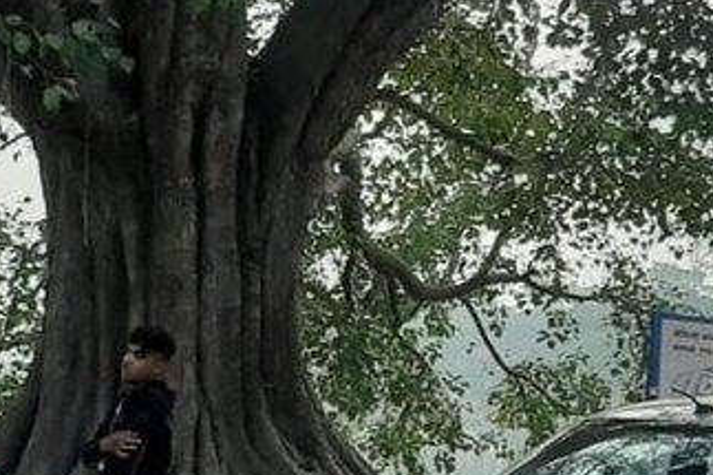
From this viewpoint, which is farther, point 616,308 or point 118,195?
point 616,308

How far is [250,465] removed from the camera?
33.9 ft

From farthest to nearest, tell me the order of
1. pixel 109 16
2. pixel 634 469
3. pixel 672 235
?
pixel 672 235, pixel 109 16, pixel 634 469

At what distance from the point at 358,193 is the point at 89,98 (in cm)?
486

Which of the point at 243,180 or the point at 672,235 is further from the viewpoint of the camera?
the point at 672,235

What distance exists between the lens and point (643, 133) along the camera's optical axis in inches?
487

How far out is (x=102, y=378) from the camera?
34.8 ft

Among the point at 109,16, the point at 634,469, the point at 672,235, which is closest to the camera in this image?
the point at 634,469

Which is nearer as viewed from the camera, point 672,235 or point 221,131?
point 221,131

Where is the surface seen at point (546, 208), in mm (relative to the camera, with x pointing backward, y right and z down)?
(-14432, 1676, -254)

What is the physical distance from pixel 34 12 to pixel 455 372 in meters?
8.73

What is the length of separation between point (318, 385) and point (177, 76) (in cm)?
487

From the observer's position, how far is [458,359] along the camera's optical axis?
17.6 m

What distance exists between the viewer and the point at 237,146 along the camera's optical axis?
1067 cm

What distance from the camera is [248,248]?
10.8m

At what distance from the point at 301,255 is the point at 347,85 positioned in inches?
50.1

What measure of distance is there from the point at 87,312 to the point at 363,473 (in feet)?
7.23

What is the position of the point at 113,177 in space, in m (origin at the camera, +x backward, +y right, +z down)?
(-10.53, -1.52, -0.38)

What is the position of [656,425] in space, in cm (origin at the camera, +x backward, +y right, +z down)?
(-590, 109, 68)

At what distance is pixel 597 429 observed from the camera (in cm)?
612

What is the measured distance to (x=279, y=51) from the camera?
10841mm

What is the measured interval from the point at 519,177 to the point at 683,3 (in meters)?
3.30

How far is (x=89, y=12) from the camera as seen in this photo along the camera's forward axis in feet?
33.2
